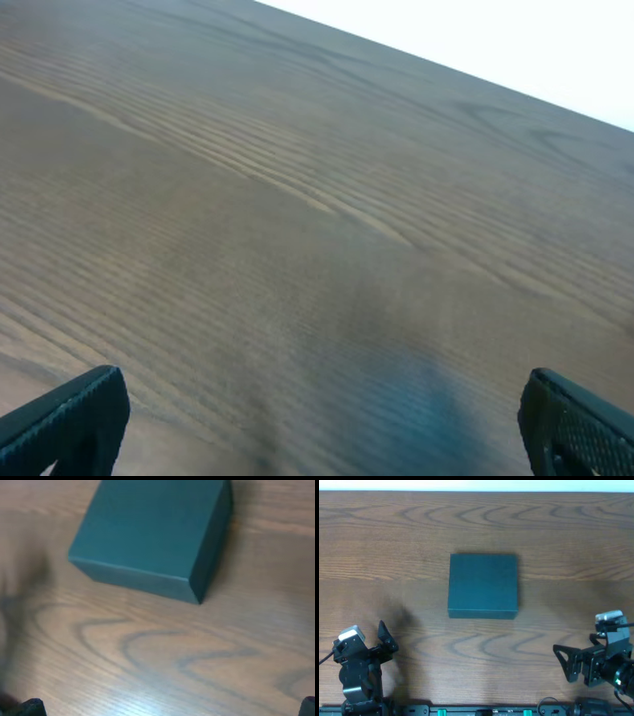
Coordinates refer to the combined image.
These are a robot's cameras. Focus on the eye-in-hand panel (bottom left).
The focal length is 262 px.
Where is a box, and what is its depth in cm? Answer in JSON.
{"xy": [148, 527], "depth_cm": 35.3}
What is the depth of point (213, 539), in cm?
36.1
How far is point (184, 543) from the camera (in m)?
0.329
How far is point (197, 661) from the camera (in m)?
0.366
